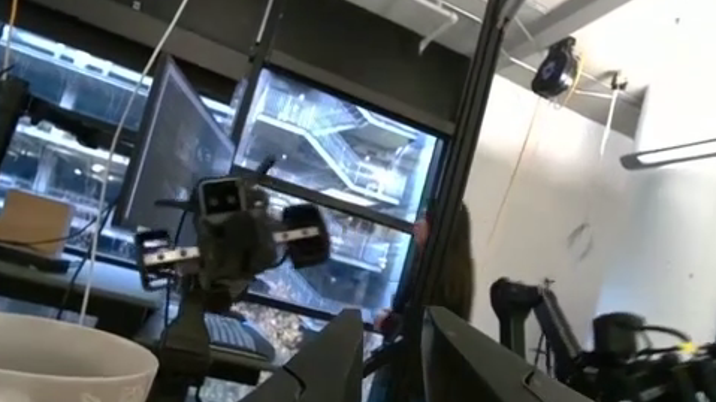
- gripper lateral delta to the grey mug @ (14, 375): left: 128 millimetres
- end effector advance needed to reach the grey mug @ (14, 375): 46 millimetres
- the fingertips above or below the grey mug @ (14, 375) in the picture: above
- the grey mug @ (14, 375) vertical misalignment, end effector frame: down: 46 millimetres
